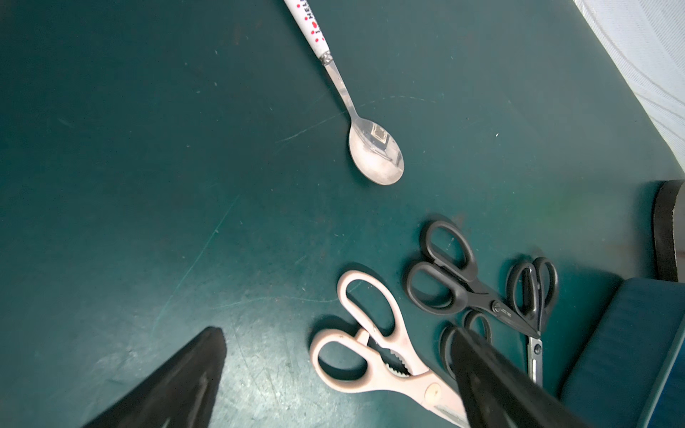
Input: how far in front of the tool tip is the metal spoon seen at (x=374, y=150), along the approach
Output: 4 in
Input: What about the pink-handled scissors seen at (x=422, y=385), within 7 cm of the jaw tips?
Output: No
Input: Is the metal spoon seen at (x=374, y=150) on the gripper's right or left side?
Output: Right
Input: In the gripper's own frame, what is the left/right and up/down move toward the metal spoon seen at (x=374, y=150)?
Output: 1 in to the right; 2 in up
